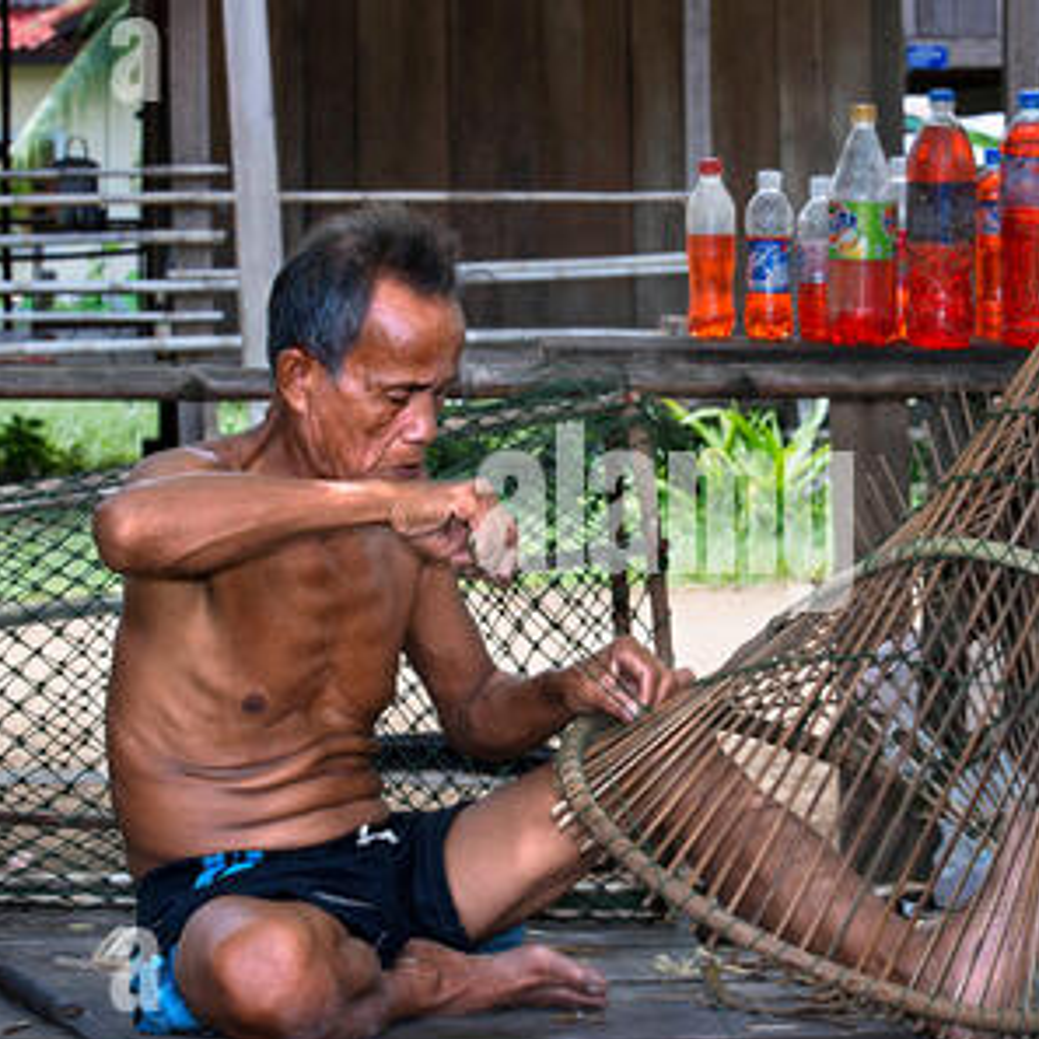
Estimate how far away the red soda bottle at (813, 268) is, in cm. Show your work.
Endpoints: (814, 174), (810, 340)
Actual size ≈ 32.9 cm
Size in the image = √((814 - 810)² + (340 - 174)²) = 166 px
Focal length ≈ 2270 px
Distance from the camera = focal length × actual size / size in the image = 2270 × 32.9 / 166 = 449.9 cm
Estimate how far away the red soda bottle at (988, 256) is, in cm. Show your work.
Endpoints: (990, 147), (988, 341)
Actual size ≈ 37.7 cm
Size in the image = √((990 - 988)² + (341 - 147)²) = 194 px
Distance from the camera = focal length × actual size / size in the image = 2270 × 37.7 / 194 = 441.1 cm
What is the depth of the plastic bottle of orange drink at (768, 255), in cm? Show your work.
Endpoints: (768, 168), (768, 340)
Actual size ≈ 33.3 cm
Size in the image = 340 - 168 = 172 px
Distance from the camera = focal length × actual size / size in the image = 2270 × 33.3 / 172 = 439.5 cm
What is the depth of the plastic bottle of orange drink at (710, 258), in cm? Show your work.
Endpoints: (710, 157), (710, 338)
Actual size ≈ 36.8 cm
Size in the image = 338 - 157 = 181 px
Distance from the camera = focal length × actual size / size in the image = 2270 × 36.8 / 181 = 461.5 cm
